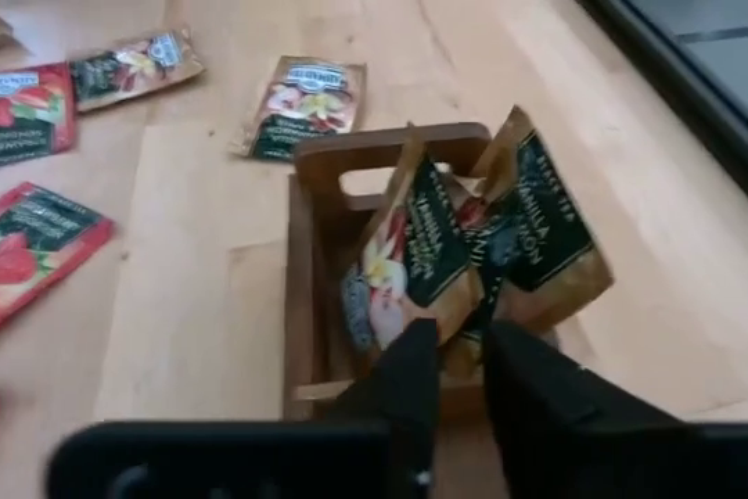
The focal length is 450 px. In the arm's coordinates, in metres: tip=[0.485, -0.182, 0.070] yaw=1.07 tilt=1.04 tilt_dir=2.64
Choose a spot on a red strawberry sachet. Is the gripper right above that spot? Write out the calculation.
Red strawberry sachet: at (21, 97)
Going straight down, the gripper lands at: (459, 327)
Offset right in the picture ≈ -0.235 m
Offset up in the picture ≈ 0.169 m
Picture right, in the arm's axes = (cos(yaw), sin(yaw)) = (cos(1.07), sin(1.07)) = (0.480, 0.877)
Picture up, in the arm's axes = (-sin(yaw), cos(yaw)) = (-0.877, 0.480)
Move = offset right · picture right + offset up · picture up = -0.235 · (0.480, 0.877) + 0.169 · (-0.877, 0.480) = (-0.261, -0.125) m
Target = tip + move = (0.485, -0.182) + (-0.261, -0.125) = (0.224, -0.307) m
Length of the move = √((-0.261)² + (-0.125)²) = 0.289 m
Lined up (within 0.02 m)? 0.289 ≥ 0.02, so no
